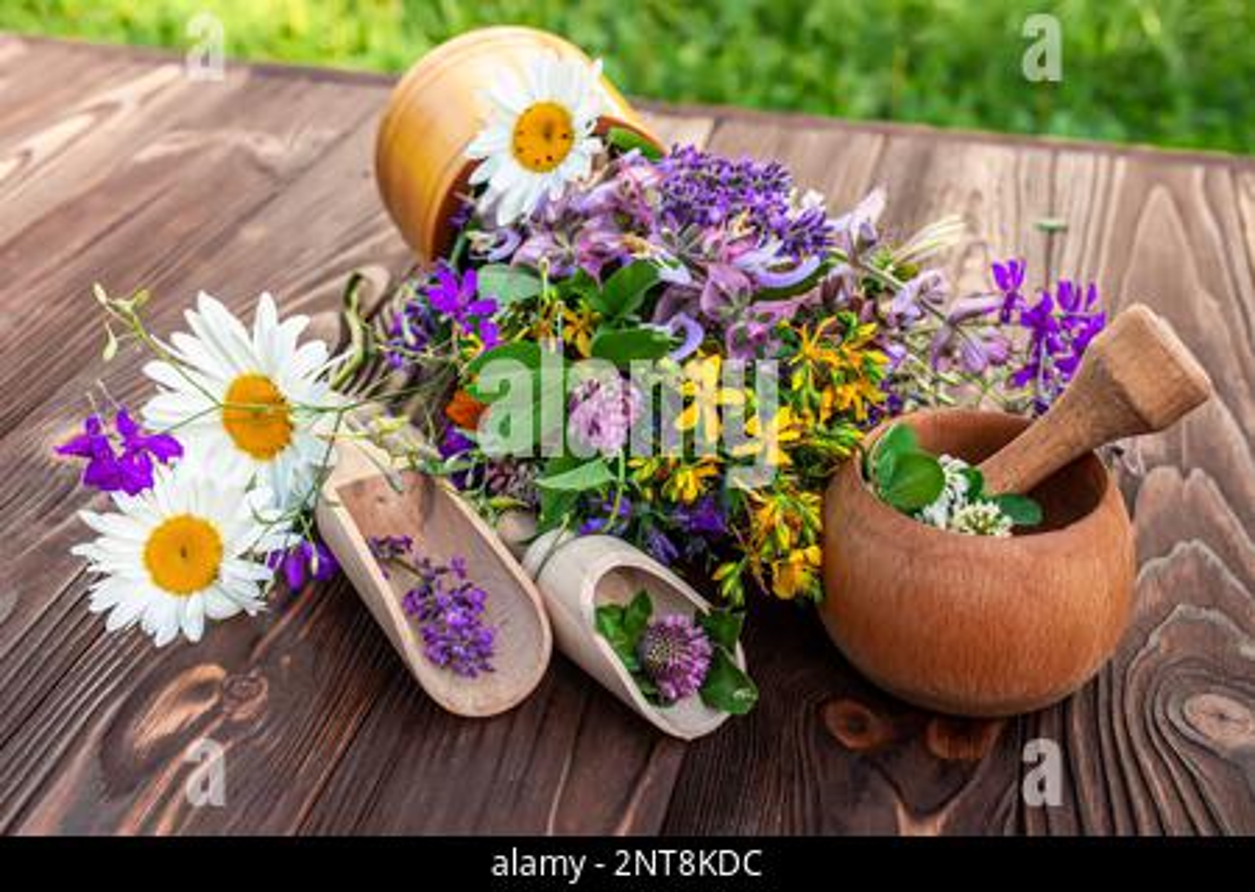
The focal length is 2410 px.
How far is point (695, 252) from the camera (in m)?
0.757
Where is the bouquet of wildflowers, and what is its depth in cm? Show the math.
Pixel: (561, 377)
Endpoints: (85, 478), (1089, 294)
Apparent span = √((1089 - 85)² + (478 - 294)²) = 1021 px
True span ≈ 31.7 cm
Depth = focal length · true span / apparent span = 2410 · 31.7 / 1021 = 74.8 cm
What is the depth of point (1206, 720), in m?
0.717
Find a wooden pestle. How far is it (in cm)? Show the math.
Pixel: (1105, 400)
Endpoints: (988, 489), (1183, 344)
Apparent span = √((1183 - 988)² + (489 - 344)²) = 243 px
True span ≈ 7.0 cm
Depth = focal length · true span / apparent span = 2410 · 7.0 / 243 = 69.4 cm
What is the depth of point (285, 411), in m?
0.741
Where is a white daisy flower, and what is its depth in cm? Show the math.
Pixel: (182, 553)
Endpoints: (93, 589), (274, 517)
Apparent span = √((274 - 93)² + (589 - 517)²) = 195 px
True span ≈ 5.9 cm
Depth = focal length · true span / apparent span = 2410 · 5.9 / 195 = 72.9 cm
